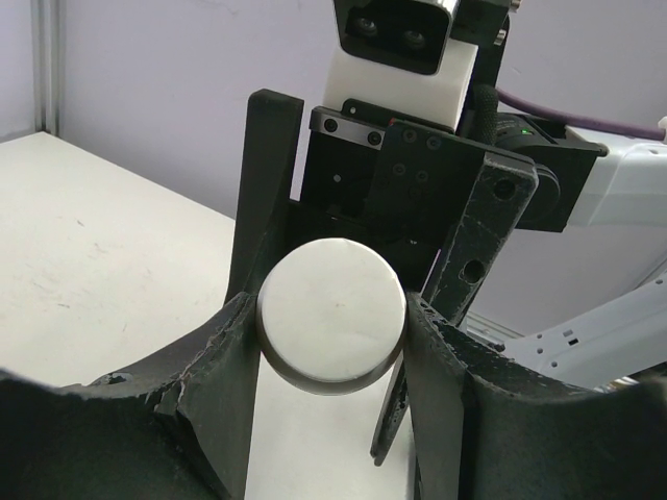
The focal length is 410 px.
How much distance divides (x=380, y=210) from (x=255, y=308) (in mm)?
76

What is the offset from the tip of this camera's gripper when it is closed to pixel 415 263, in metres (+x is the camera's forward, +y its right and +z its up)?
(0.037, 0.037, 0.014)

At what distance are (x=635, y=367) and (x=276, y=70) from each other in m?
0.560

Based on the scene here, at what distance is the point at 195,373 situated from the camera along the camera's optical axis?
0.078 meters

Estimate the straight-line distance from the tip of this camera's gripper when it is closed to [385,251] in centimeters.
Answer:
4.9

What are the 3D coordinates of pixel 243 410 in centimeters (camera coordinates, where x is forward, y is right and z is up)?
(11.4, -2.5, -4.4)

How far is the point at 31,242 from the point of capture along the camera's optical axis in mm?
484

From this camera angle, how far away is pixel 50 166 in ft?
1.995

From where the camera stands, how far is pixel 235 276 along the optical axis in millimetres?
166

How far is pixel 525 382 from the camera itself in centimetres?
7.1

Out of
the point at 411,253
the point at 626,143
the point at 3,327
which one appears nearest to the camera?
the point at 411,253

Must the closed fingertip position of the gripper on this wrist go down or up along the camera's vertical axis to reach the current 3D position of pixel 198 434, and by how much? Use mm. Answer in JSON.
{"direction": "down", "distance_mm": 17}

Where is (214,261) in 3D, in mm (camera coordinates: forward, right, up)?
(579, -170, -11)

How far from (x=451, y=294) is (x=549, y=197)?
118 millimetres

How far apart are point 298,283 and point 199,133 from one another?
629 mm

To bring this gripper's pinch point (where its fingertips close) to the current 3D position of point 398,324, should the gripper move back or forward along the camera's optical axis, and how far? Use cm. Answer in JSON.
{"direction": "back", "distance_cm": 3.8}

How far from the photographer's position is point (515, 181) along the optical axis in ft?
0.471

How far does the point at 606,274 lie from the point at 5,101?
0.978 m

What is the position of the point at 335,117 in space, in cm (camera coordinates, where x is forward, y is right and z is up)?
(17.2, 0.0, 5.8)

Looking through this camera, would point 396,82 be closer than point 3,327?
Yes

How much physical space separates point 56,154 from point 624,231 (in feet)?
2.897

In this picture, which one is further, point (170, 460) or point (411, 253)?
point (411, 253)

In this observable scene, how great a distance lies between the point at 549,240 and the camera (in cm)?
63.8

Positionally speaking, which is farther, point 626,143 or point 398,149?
point 626,143

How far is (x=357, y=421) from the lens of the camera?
1.512 ft

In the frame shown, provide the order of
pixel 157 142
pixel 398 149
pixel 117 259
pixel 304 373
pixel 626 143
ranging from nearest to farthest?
1. pixel 304 373
2. pixel 398 149
3. pixel 626 143
4. pixel 117 259
5. pixel 157 142

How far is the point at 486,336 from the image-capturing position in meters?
0.694
